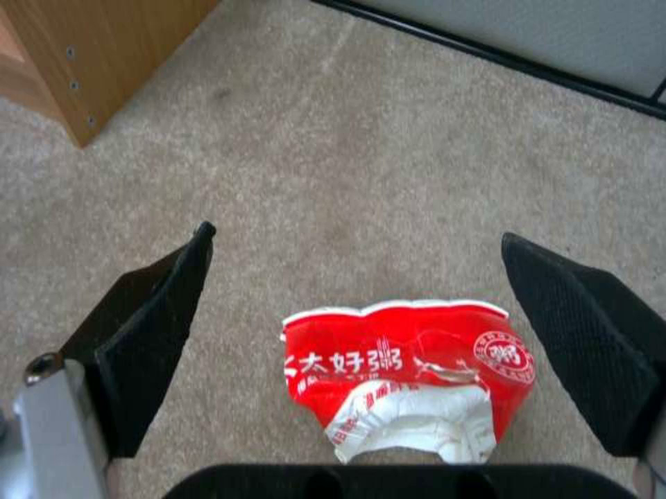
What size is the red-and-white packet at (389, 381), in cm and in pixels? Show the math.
Physical span ≈ 14.2 cm
Opposite edges: (286, 381), (533, 381)
Span in the image = 533 - 286 = 247 px
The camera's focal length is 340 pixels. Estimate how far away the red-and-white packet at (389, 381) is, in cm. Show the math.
Distance from the camera = focal length × physical span / span in the image = 340 × 14.2 / 247 = 19.5 cm
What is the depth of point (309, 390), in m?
0.191
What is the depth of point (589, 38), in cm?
37.0
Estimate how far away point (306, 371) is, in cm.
20.3
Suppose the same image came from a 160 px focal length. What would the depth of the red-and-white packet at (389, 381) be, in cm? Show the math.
Distance from the camera = focal length × physical span / span in the image = 160 × 14.2 / 247 = 9.2 cm
